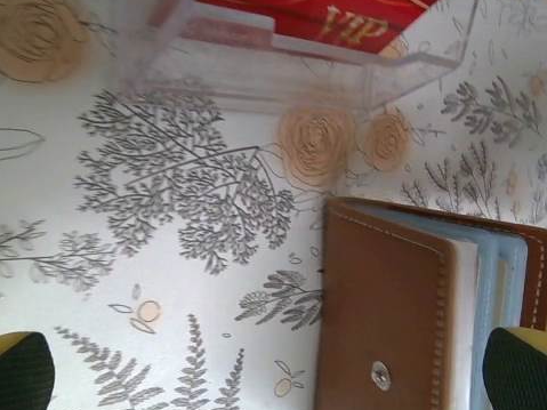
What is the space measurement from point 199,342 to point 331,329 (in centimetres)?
5.6

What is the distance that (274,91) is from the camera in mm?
160

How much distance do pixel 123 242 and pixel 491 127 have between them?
21.3 centimetres

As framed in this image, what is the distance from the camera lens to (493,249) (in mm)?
132

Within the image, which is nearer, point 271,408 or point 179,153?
point 179,153

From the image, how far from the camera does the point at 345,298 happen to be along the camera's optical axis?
17.4 cm

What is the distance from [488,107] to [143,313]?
0.693ft

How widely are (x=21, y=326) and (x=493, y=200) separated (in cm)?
24.9

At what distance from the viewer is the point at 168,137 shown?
0.141 m

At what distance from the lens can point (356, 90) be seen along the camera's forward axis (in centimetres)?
17.7

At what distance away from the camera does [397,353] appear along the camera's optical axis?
0.480ft

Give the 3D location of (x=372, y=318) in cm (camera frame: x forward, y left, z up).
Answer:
(15.9, -3.5, -4.0)

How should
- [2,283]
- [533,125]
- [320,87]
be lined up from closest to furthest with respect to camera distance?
[2,283]
[320,87]
[533,125]

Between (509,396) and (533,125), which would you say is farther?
(533,125)

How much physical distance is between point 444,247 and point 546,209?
0.230 m

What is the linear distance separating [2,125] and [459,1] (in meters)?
0.210

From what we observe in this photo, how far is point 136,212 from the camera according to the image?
0.138 meters

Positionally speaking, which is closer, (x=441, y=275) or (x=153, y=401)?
(x=441, y=275)

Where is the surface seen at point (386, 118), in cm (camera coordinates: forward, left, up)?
(20.0, -5.1, 3.9)

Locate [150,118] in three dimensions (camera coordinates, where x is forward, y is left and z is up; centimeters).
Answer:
(13.6, 3.8, 2.7)

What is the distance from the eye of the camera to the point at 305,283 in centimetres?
18.6

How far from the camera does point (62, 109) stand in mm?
121

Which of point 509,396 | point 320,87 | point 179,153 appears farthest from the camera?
point 320,87
